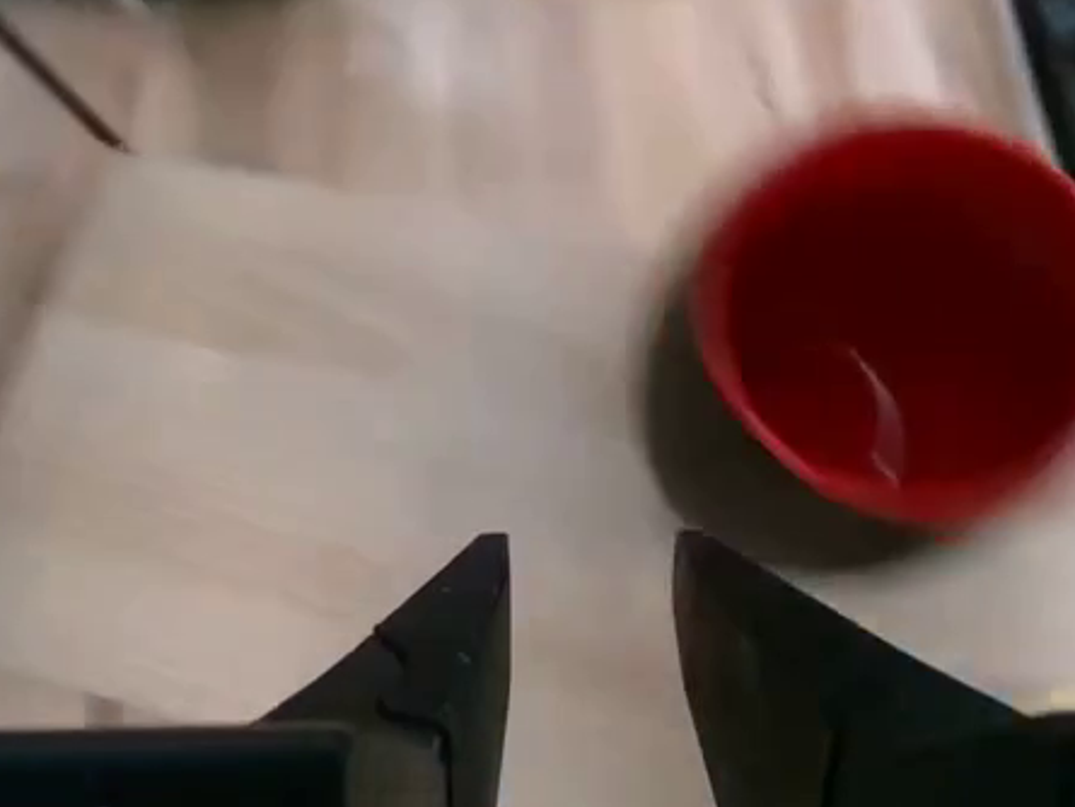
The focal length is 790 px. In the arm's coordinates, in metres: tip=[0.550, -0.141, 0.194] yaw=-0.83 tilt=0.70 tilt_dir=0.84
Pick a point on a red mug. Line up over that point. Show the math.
Red mug: pixel (873, 334)
Spot straight below the gripper: (600, 646)
Offset right in the image ≈ 0.091 m
Offset up in the image ≈ 0.095 m
Image right, in the arm's axes = (cos(yaw), sin(yaw)) = (cos(-0.83), sin(-0.83)) = (0.675, -0.738)
Image up, in the arm's axes = (-sin(yaw), cos(yaw)) = (0.738, 0.675)
Move = offset right × image right + offset up × image up = 0.091 × (0.675, -0.738) + 0.095 × (0.738, 0.675) = (0.132, -0.003) m
Target = tip + move = (0.550, -0.141) + (0.132, -0.003) = (0.682, -0.144) m
Length of the move = √(0.132² + (-0.003)²) = 0.132 m
Lined up before the move (within 0.02 m)? 0.132 ≥ 0.02, so no
